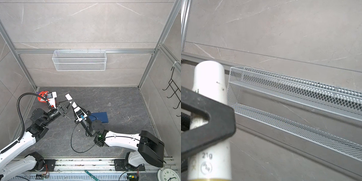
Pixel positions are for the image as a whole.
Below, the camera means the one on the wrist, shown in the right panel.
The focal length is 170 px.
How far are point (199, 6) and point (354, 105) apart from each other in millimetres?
662

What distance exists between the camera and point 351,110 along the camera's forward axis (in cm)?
54.9

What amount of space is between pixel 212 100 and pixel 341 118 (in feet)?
1.786

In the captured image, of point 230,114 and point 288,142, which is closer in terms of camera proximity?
point 230,114

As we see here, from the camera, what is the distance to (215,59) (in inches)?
26.74

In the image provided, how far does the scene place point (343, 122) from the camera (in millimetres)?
585

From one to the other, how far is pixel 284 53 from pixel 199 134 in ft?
1.844

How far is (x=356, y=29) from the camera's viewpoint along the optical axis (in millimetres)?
578

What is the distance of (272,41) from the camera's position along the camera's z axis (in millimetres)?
628

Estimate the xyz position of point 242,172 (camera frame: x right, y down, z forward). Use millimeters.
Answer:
(-108, 291, 641)

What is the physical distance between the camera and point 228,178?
3.42 inches

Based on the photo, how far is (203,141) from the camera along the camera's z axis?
79mm

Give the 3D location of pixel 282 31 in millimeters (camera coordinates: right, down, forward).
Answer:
(28, -185, 622)

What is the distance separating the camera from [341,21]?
58.5 cm

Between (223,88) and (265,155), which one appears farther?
(265,155)

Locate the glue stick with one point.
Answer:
[209, 151]

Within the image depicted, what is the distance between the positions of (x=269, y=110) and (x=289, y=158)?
0.520 feet

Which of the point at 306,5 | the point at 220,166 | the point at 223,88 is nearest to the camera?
the point at 220,166
